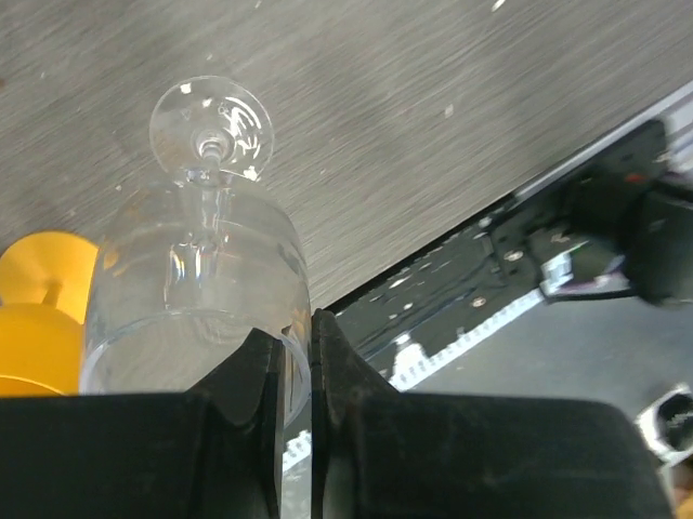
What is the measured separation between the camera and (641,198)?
15.13 inches

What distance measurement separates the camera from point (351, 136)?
34.9 centimetres

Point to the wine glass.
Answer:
[196, 260]

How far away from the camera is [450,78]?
0.36 metres

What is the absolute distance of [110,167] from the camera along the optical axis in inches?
11.51

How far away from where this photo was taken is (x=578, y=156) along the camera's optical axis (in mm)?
442

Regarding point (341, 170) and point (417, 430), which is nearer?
point (417, 430)

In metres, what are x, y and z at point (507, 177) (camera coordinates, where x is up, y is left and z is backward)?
(0.071, -0.138, -0.420)

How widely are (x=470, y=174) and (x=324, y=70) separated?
156mm

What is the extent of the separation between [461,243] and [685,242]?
157mm

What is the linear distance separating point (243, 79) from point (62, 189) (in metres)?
0.14

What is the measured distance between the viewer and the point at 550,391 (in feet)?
1.86

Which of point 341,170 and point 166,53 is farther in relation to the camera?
point 341,170

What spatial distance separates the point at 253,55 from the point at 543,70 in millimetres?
237

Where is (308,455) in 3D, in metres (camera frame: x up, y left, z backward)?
(-0.195, 0.039, -0.460)

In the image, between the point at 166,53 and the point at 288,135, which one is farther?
the point at 288,135

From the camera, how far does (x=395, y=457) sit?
33 millimetres

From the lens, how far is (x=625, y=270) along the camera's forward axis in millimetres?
380
